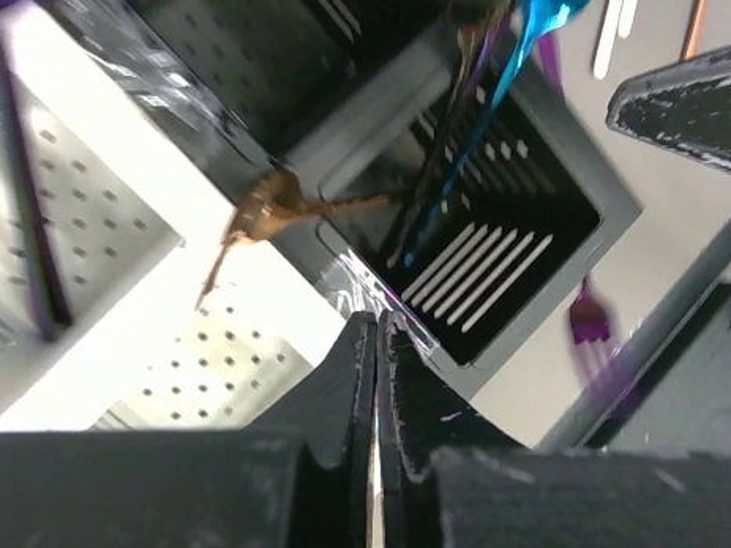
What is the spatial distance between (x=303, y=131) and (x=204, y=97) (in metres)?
0.032

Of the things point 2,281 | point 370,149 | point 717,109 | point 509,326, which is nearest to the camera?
point 717,109

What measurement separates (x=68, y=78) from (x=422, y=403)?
13.4 centimetres

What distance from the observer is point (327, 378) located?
3.97 inches

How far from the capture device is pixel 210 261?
0.180 metres

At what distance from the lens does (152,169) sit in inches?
6.78

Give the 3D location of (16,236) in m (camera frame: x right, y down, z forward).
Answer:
(-0.149, -0.016, 0.262)

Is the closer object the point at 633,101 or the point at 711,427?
the point at 633,101

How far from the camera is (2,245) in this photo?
0.260 metres

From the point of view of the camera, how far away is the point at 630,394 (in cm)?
41.0

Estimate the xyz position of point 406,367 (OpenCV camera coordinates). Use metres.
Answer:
(0.007, 0.016, 0.106)

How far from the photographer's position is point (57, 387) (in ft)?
0.565

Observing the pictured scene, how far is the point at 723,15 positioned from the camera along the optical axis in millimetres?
379

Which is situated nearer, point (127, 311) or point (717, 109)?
point (717, 109)

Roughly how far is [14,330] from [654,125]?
0.804ft

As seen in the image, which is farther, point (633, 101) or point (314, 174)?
point (314, 174)

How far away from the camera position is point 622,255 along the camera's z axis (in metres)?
0.382

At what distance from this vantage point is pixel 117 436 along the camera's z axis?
0.035 m

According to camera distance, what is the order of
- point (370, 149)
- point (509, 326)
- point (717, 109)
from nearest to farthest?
point (717, 109) → point (370, 149) → point (509, 326)

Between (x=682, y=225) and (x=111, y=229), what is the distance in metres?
0.340

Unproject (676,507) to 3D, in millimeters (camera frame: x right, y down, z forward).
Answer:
(16, 12, 33)

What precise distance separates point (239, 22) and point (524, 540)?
28.1 centimetres

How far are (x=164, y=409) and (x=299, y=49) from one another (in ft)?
0.609
